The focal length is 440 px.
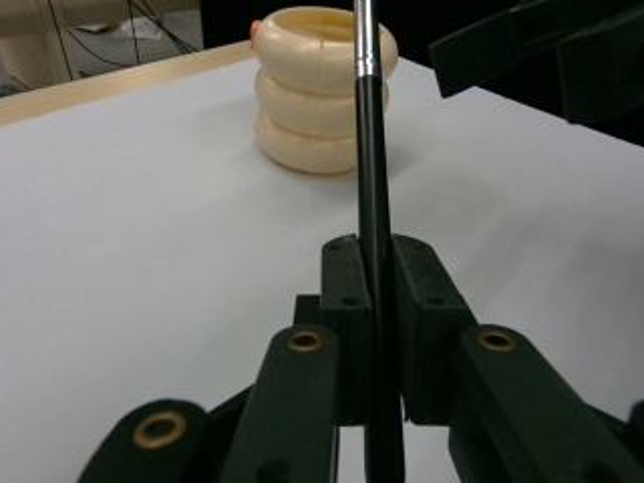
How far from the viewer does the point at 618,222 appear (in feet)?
1.105

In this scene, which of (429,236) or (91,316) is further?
(429,236)

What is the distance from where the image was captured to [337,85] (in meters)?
0.286

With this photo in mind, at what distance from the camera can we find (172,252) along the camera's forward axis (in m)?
0.267

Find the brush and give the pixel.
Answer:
(375,202)

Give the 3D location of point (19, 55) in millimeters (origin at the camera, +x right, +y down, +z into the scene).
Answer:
(-1131, -697, 1665)

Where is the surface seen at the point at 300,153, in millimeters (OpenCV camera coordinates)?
(-15, -65, 326)

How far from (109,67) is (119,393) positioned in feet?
6.119

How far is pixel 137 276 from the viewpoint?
250mm

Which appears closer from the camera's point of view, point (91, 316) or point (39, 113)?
point (91, 316)

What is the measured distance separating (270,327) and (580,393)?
165 mm

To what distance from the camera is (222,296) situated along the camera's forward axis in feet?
0.805

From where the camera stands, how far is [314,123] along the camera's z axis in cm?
30.7

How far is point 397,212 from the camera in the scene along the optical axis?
31.8 centimetres

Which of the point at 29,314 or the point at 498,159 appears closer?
the point at 29,314

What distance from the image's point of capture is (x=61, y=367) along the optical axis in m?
0.205

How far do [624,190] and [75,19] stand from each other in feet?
5.296

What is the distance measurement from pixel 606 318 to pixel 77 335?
0.978ft
